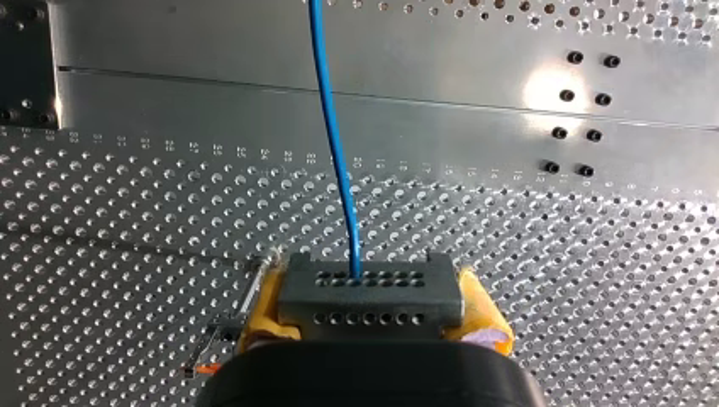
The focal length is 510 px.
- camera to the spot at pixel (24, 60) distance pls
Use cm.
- Approx. 40.7 centimetres.
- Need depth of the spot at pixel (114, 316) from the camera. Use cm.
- Approx. 48.3 centimetres.
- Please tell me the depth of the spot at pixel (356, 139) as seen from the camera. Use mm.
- Approx. 433 millimetres.
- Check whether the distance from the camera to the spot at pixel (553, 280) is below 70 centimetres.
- Yep.
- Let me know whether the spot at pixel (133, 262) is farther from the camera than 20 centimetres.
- Yep.
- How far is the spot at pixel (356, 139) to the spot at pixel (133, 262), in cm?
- Approx. 23.2 centimetres.
